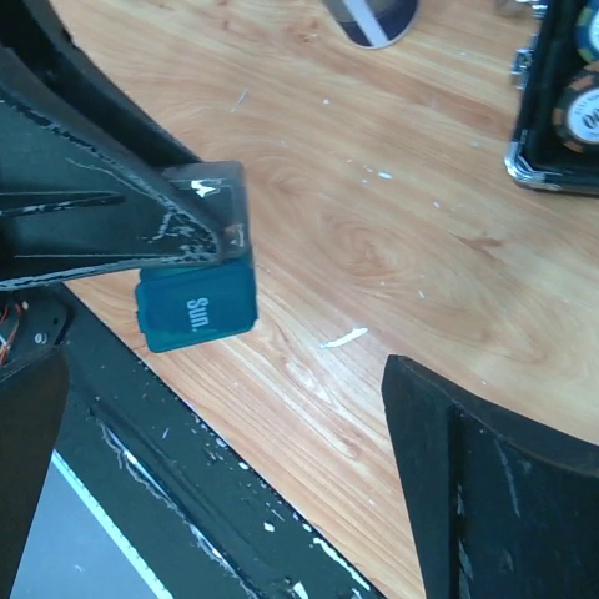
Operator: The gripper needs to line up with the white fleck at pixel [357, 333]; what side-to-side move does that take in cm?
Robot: right 7.7
